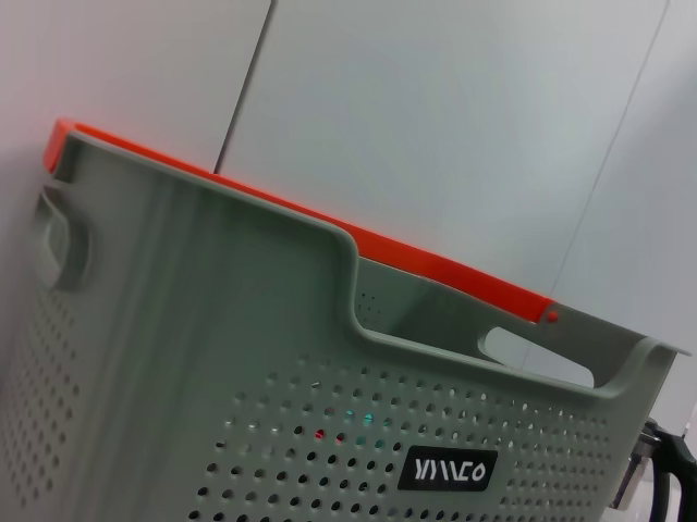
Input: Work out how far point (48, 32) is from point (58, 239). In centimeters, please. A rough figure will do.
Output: Around 18cm.
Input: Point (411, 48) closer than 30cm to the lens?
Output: No.
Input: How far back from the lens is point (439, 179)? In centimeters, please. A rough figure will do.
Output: 61cm.
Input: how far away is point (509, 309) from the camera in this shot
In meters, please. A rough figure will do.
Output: Around 0.55m.
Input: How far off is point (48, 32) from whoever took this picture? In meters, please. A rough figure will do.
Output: 0.41m, roughly.
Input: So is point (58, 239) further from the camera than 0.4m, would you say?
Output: No.
